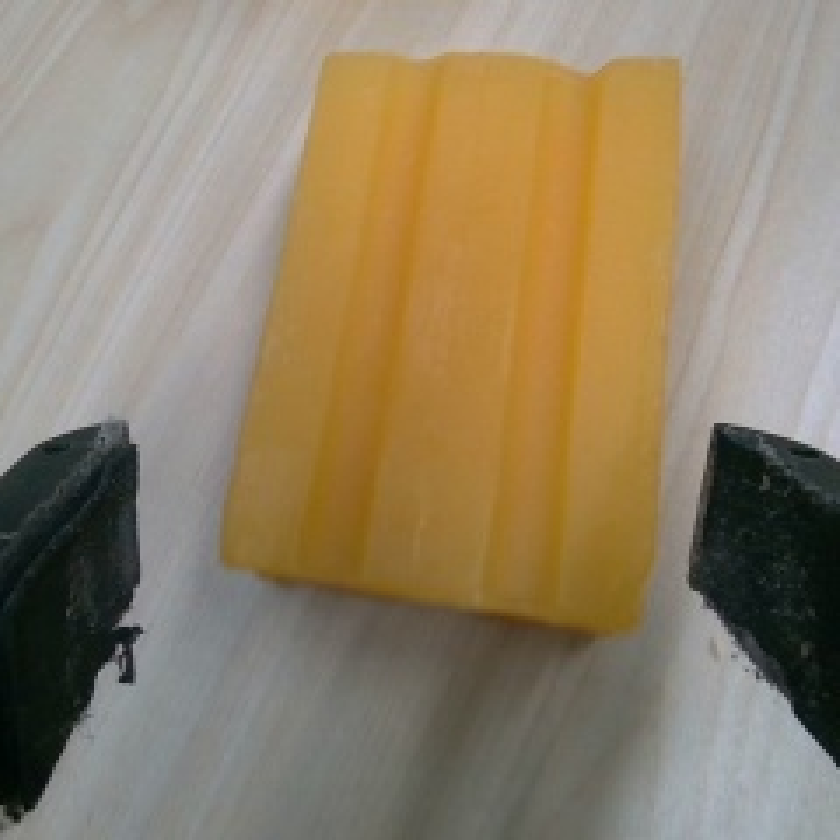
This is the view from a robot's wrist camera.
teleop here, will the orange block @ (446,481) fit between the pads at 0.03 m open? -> No
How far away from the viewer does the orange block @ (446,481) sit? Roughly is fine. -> 13 cm, roughly.
